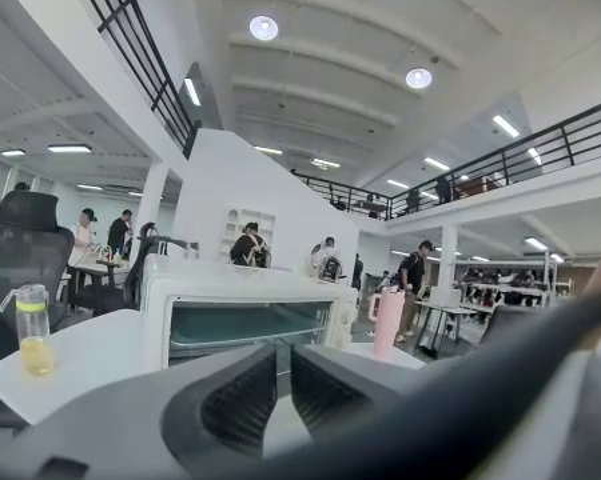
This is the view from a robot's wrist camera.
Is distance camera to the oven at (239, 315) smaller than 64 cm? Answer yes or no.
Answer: Yes.
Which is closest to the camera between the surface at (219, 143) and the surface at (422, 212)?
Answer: The surface at (219, 143) is closest.
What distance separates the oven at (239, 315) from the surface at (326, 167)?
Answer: Looks like 775 cm.
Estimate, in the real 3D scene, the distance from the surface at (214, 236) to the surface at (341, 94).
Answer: I get 515 cm.
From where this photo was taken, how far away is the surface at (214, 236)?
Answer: Close to 368 cm.
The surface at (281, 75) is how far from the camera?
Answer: About 456 cm.
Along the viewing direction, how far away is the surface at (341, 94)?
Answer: The surface at (341, 94) sits about 498 cm away.
